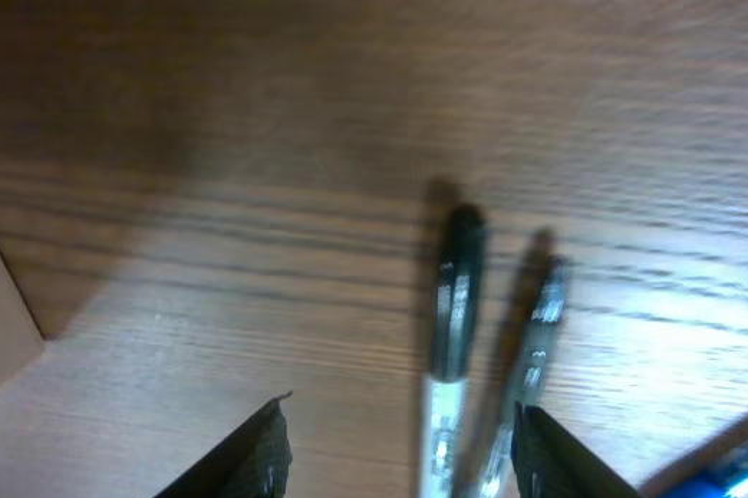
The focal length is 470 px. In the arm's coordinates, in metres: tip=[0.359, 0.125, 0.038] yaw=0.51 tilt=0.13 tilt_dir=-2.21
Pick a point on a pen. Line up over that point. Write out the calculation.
Pen: at (460, 266)
Where the gripper would land: (423, 302)
Offset right in the picture ≈ 0.009 m
Offset up in the picture ≈ 0.017 m
Picture right, in the arm's axes = (cos(yaw), sin(yaw)) = (cos(0.51), sin(0.51)) = (0.873, 0.488)
Picture up, in the arm's axes = (-sin(yaw), cos(yaw)) = (-0.488, 0.873)
Move = offset right · picture right + offset up · picture up = 0.009 · (0.873, 0.488) + 0.017 · (-0.488, 0.873) = (0.000, 0.019) m
New position = tip + move = (0.359, 0.125) + (0.000, 0.019) = (0.359, 0.144) m
Distance to move = √(0.000² + 0.019²) = 0.019 m
Lined up to begin with (within 0.02 m)? 0.019 < 0.02, so yes
